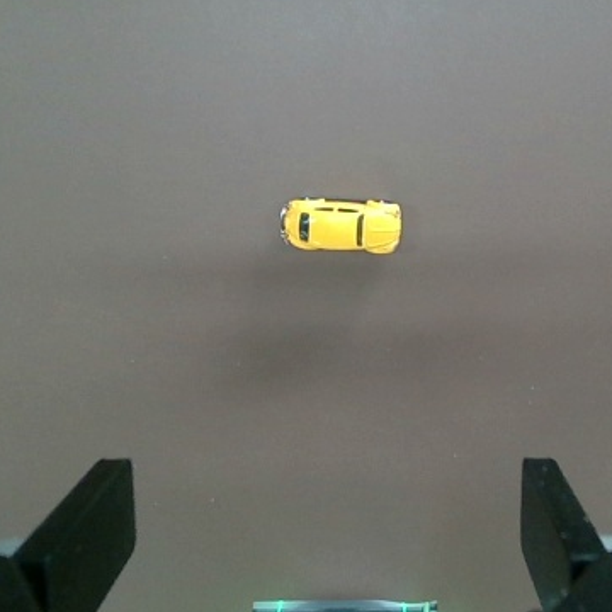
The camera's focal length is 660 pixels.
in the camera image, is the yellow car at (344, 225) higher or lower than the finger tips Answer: The yellow car at (344, 225) is higher in the camera image.
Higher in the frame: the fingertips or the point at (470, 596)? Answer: In the frame, the fingertips appear higher than the point at (470, 596).
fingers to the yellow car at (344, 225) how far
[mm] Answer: I estimate 425 mm.
